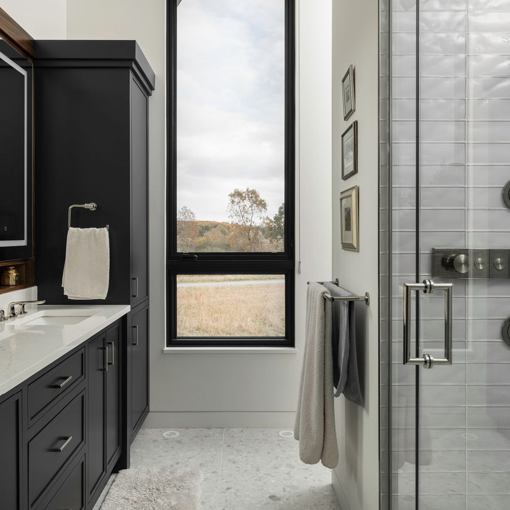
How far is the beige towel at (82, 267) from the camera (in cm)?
238.7
